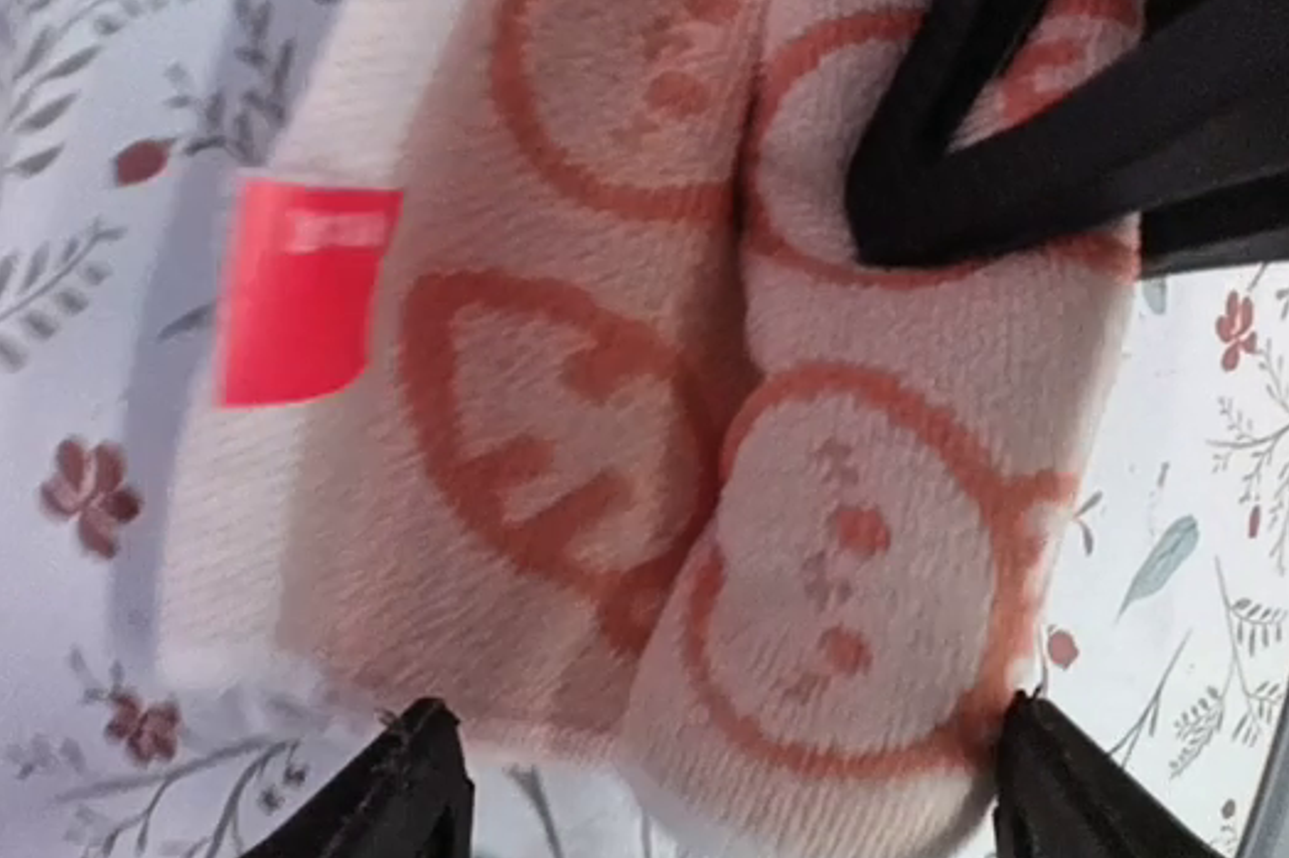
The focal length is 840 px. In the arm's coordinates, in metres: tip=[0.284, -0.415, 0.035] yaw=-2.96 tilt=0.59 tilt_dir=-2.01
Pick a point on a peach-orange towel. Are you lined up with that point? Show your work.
Peach-orange towel: pixel (680, 492)
Going straight down, the gripper lands at: (733, 746)
Offset right in the image ≈ -0.002 m
Offset up in the image ≈ 0.030 m
Image right, in the arm's axes = (cos(yaw), sin(yaw)) = (cos(-2.96), sin(-2.96)) = (-0.984, -0.181)
Image up, in the arm's axes = (-sin(yaw), cos(yaw)) = (0.181, -0.984)
Move = offset right × image right + offset up × image up = -0.002 × (-0.984, -0.181) + 0.030 × (0.181, -0.984) = (0.007, -0.029) m
New position = tip + move = (0.284, -0.415) + (0.007, -0.029) = (0.291, -0.444) m
Length of the move = √(0.007² + (-0.029)²) = 0.030 m
Lined up (within 0.02 m)? 0.030 ≥ 0.02, so no
